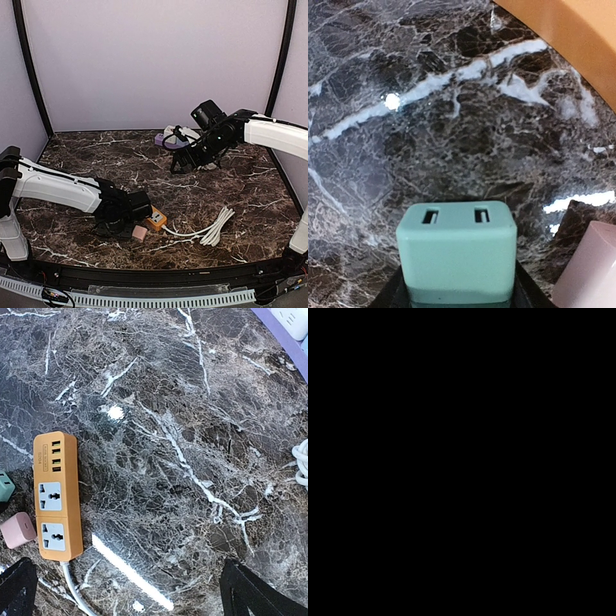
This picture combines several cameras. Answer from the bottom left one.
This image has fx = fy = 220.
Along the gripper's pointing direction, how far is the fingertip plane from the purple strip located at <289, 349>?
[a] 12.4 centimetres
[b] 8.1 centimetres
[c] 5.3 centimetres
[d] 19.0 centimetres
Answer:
[d]
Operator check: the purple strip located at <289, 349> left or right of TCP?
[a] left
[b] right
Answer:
[b]
